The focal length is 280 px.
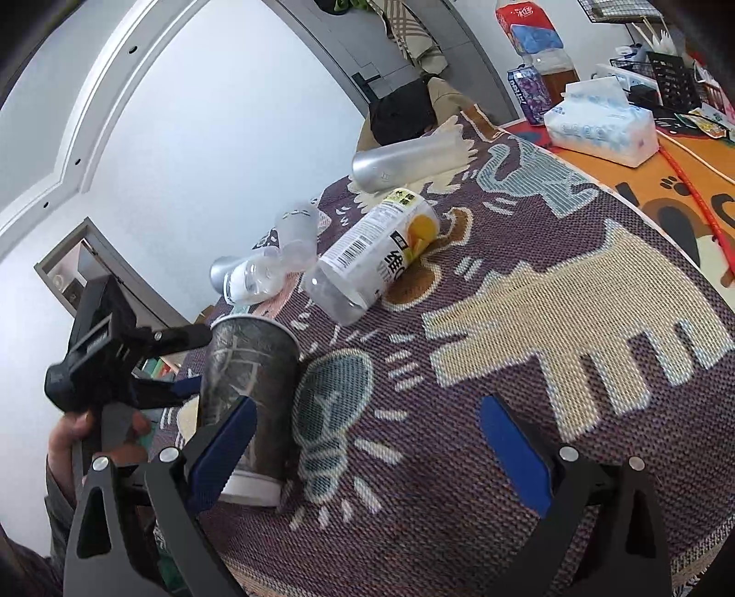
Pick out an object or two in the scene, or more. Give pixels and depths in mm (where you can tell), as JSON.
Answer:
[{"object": "tissue pack", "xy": [602, 126]}, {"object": "counter", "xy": [452, 475], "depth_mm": 123}]

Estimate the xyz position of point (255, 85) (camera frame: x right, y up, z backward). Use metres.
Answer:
(-0.712, 1.457, -1.239)

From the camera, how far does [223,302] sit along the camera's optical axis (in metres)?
0.556

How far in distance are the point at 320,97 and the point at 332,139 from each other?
0.309 metres

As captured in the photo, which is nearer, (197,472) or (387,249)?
(197,472)

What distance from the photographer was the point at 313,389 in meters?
0.226

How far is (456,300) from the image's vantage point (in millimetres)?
199

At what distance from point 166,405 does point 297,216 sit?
353mm

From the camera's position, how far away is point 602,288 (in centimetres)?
12.8

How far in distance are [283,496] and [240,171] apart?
6.751ft

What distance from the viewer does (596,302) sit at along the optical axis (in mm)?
127

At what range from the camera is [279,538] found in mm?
142

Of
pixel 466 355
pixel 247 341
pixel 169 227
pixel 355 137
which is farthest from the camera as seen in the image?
pixel 169 227

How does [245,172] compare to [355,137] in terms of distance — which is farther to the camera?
[245,172]

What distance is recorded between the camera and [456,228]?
264mm

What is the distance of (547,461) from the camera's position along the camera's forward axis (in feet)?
0.199

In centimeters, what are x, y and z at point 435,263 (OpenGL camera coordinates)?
(6.2, 4.6, -24.7)

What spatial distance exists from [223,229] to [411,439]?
2.293 meters
